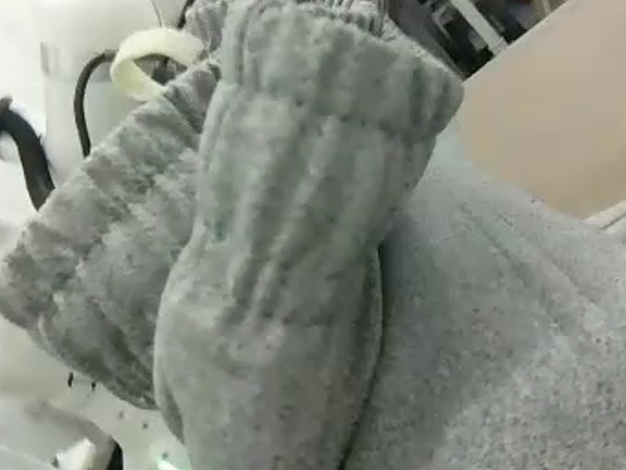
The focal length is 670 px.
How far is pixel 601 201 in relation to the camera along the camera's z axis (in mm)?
415

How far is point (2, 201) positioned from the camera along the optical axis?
10.478ft

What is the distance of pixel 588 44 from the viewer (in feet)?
1.910

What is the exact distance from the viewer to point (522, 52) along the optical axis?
691 millimetres

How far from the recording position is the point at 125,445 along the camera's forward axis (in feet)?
2.509

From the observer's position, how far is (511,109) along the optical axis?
616 mm

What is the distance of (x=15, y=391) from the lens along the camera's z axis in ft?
2.245
